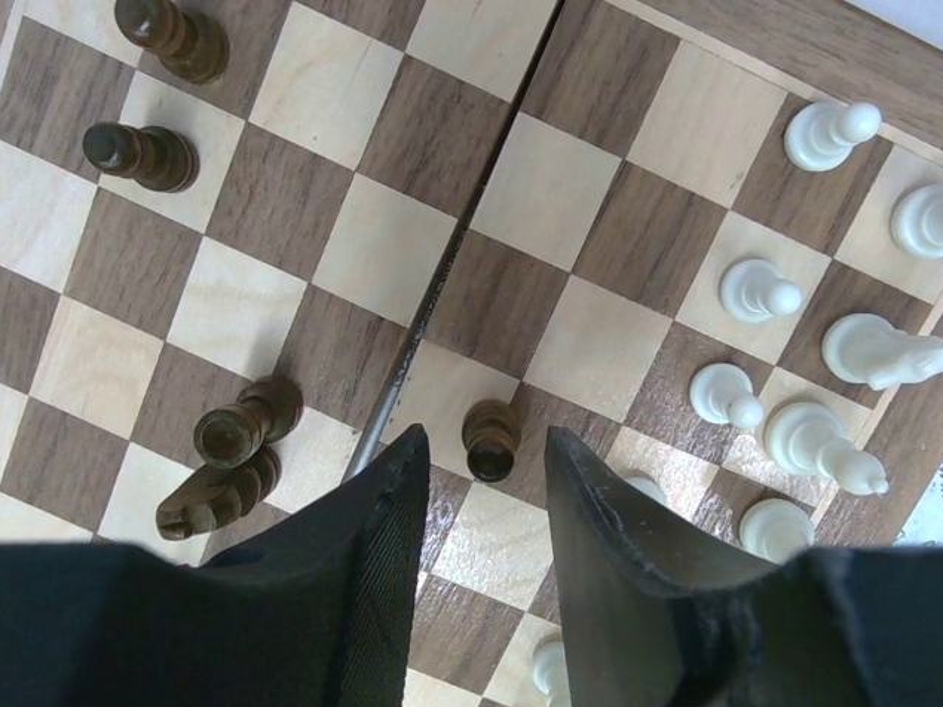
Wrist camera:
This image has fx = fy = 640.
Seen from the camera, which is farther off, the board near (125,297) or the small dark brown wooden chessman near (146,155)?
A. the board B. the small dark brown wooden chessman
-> A. the board
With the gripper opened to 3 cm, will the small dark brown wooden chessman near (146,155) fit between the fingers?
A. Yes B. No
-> A. Yes
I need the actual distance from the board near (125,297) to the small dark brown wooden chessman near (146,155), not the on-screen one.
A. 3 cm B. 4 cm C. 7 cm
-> B. 4 cm
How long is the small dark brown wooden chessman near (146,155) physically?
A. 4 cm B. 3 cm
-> B. 3 cm
